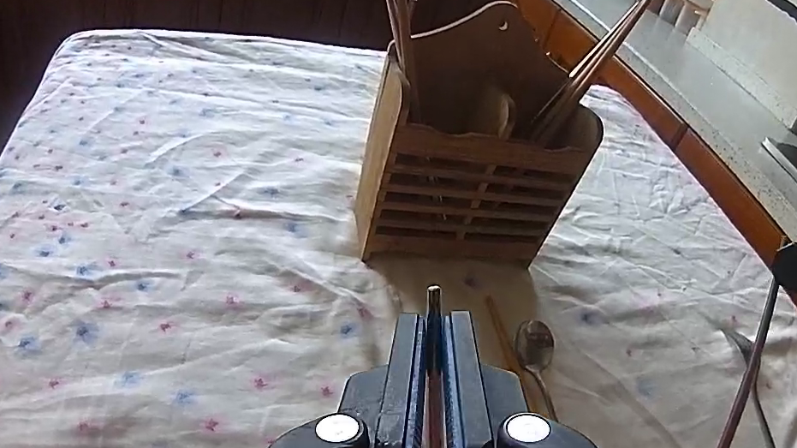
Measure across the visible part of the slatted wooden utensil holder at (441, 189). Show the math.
Actual size ≈ 18.5 cm
Edge pixels: (476, 257), (482, 8)
Apparent size = √((482 - 476)² + (257 - 8)²) = 249 px
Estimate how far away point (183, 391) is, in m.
0.26
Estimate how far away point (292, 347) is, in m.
0.31
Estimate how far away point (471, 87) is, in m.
0.37
